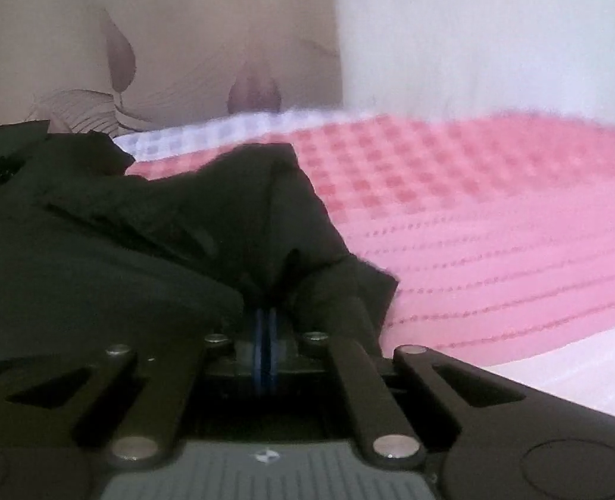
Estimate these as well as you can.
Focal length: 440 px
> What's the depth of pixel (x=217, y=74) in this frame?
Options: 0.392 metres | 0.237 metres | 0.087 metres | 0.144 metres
0.392 metres
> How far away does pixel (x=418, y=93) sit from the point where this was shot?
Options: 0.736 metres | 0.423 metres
0.423 metres
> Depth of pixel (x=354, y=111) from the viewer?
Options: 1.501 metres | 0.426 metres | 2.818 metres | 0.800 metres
0.426 metres
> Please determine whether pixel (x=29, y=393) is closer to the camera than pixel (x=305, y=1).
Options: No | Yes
Yes
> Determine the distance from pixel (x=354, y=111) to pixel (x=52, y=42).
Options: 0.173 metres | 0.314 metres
0.314 metres
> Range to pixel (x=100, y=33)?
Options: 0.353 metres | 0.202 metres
0.353 metres
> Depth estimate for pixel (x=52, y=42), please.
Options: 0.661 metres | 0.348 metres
0.348 metres
